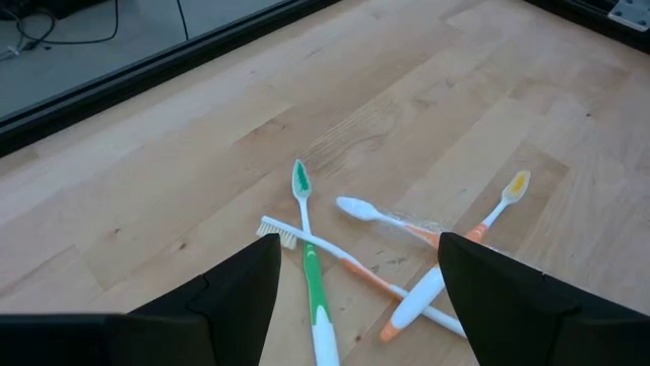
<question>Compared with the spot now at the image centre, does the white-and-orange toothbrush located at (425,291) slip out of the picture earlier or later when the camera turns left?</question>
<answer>earlier</answer>
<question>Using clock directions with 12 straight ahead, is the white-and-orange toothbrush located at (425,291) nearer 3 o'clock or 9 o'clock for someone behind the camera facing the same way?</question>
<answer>3 o'clock</answer>
